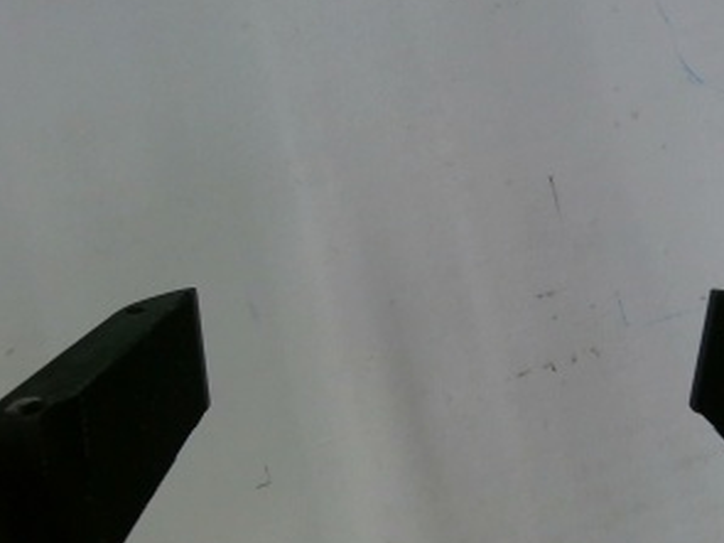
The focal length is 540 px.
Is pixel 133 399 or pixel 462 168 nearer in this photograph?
pixel 133 399

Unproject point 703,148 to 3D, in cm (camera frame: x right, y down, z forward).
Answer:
(13.4, -4.8, 20.0)

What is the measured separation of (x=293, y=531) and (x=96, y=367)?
15.9 cm

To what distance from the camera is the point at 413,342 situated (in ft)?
0.670

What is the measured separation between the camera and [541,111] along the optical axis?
205mm

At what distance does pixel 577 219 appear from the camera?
202 millimetres

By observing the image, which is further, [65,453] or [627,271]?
[627,271]

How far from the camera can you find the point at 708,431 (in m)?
0.195

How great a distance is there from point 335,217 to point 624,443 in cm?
14.2

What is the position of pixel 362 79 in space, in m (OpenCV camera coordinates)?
(0.001, -0.075, 0.210)

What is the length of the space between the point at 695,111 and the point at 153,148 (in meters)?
0.213

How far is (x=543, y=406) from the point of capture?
0.200 metres

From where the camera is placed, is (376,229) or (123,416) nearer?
(123,416)

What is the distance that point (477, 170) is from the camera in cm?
20.5

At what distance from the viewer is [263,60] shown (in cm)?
21.2

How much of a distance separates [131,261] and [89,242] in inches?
0.71

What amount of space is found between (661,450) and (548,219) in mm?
99

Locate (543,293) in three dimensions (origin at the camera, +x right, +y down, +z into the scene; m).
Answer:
(0.070, 0.009, 0.202)

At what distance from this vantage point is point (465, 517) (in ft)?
0.656

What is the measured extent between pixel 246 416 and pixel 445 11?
0.176 meters

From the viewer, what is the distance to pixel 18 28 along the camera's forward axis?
0.719ft
